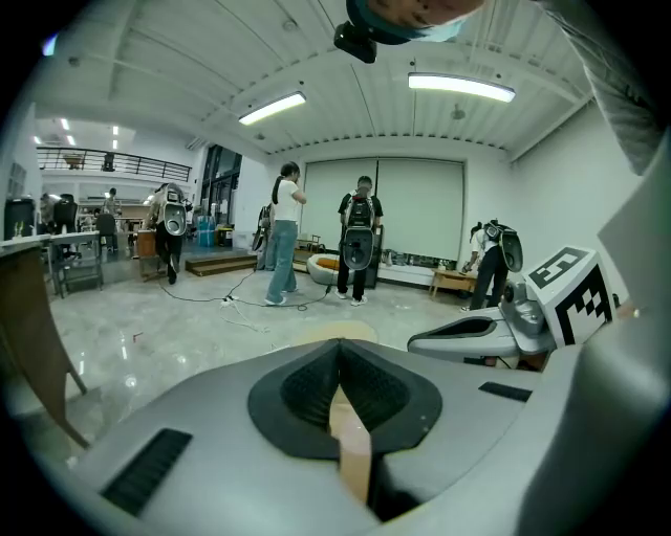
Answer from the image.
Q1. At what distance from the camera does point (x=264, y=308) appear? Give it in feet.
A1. It's roughly 5.3 feet from the lens.

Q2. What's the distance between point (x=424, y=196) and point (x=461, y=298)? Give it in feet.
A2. Around 7.0 feet, point to point.

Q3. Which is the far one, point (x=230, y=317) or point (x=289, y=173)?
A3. Point (x=289, y=173) is deeper.

